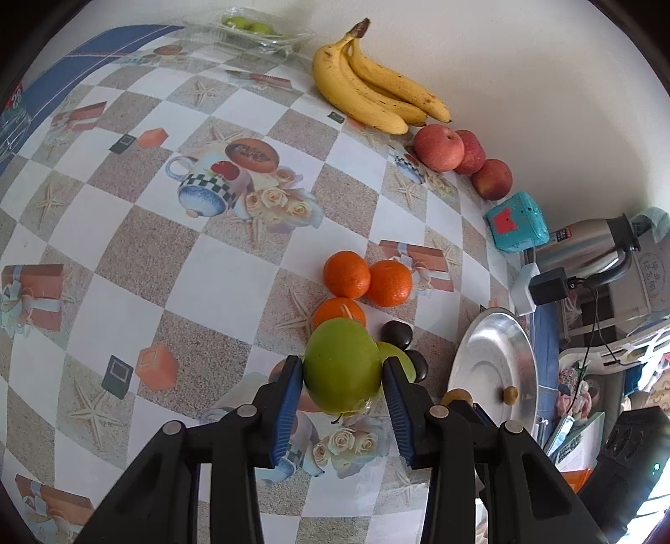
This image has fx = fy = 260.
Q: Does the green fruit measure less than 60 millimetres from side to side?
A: Yes
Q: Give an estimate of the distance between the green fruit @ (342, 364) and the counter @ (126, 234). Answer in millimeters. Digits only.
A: 174
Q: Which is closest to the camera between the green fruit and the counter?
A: green fruit
